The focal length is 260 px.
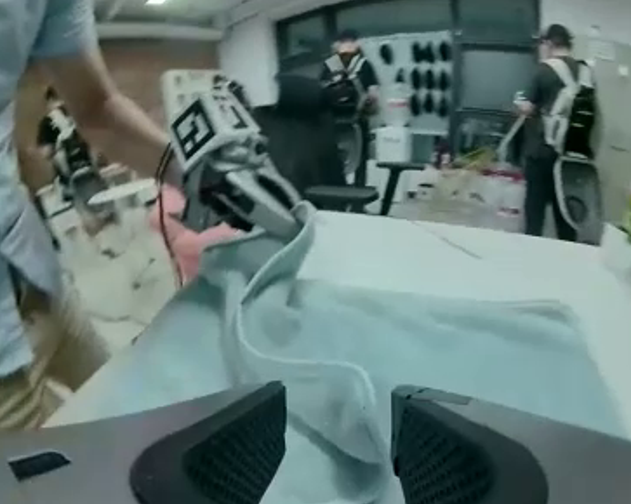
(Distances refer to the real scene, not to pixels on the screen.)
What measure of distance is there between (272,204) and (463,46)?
11.304 ft

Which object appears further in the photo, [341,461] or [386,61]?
[386,61]

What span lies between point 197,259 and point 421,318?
124.0cm

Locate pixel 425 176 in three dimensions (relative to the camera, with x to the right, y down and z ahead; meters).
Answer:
(1.208, -0.851, 2.716)

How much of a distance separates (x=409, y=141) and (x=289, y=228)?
9.800 feet

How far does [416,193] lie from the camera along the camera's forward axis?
282.4 cm

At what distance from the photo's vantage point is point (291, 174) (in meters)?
1.029

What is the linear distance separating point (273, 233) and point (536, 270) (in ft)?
1.196

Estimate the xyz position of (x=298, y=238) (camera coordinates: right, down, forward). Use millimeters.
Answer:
(-18, -14, 273)

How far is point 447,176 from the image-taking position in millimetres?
2510

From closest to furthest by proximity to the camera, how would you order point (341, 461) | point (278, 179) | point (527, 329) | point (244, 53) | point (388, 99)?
point (341, 461) < point (527, 329) < point (278, 179) < point (388, 99) < point (244, 53)

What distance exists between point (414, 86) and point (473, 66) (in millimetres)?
733

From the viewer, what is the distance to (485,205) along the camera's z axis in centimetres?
228.8

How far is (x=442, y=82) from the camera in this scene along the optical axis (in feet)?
8.396

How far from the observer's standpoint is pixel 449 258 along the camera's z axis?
35.2 cm

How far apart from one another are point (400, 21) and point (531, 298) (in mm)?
3744

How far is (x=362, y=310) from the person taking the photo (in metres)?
0.269

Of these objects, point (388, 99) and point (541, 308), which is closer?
point (541, 308)

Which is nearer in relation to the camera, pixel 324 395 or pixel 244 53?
pixel 324 395

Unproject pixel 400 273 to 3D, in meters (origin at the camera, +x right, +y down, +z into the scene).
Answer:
(0.110, 0.028, 0.326)

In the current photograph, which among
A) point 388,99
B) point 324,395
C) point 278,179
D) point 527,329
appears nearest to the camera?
point 324,395

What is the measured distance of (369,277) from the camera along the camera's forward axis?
0.324 m

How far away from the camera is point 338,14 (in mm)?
2915
